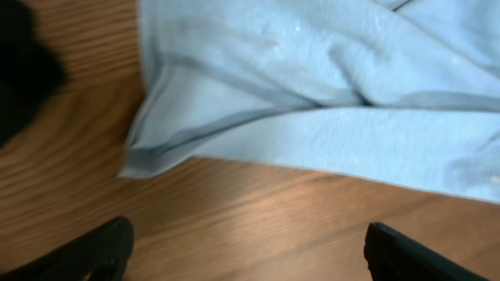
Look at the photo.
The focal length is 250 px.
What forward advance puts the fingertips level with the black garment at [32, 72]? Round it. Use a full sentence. Depth-wise, along the approach, the black garment at [32, 72] lies in front of the fingers by 9 cm.
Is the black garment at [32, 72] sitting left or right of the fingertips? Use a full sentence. Measured against the claw, the black garment at [32, 72] lies left.
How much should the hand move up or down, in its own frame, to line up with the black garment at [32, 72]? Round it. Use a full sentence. In the wrist view, the vertical jog that puts the tool tip in line with the black garment at [32, 72] is 4 cm up.
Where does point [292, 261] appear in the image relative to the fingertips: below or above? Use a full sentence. In the image, point [292, 261] is below the fingertips.
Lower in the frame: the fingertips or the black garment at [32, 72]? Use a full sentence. The fingertips are lower in the frame.
